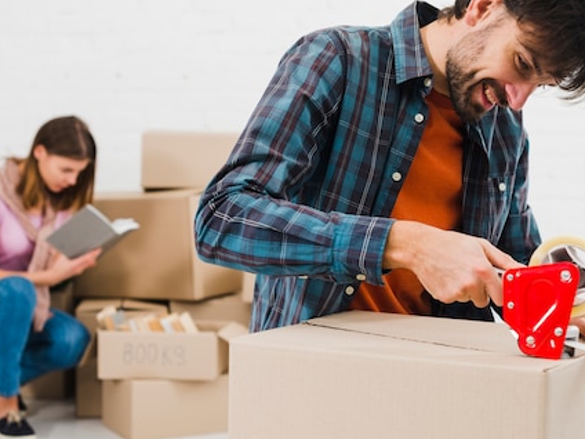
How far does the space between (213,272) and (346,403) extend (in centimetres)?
242

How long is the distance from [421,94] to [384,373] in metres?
0.48

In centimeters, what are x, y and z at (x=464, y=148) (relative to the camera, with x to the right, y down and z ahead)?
(23, -9, 144)

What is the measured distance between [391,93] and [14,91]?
109 inches

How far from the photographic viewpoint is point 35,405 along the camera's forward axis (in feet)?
11.5

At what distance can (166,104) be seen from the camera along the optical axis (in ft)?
12.5

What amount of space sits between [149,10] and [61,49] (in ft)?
1.14

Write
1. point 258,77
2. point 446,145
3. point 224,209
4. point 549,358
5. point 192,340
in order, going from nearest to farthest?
point 549,358 < point 224,209 < point 446,145 < point 192,340 < point 258,77

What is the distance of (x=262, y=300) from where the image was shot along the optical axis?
1.40 metres

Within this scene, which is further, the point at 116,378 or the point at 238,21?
the point at 238,21

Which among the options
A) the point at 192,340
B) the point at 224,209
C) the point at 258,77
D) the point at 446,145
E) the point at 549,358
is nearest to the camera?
the point at 549,358

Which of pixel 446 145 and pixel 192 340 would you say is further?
pixel 192 340

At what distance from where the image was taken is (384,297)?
4.51ft

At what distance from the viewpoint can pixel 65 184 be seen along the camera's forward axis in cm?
322

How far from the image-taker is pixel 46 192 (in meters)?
3.25

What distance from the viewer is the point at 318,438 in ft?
3.34

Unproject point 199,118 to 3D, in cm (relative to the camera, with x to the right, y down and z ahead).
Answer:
(-32, -35, 378)

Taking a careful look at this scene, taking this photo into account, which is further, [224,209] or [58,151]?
[58,151]

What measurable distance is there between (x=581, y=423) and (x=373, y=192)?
44cm

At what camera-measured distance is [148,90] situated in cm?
380

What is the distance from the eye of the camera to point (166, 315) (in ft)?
10.9

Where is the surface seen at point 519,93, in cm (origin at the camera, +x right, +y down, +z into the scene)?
(26, -15, 126)

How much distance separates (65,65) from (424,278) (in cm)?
297
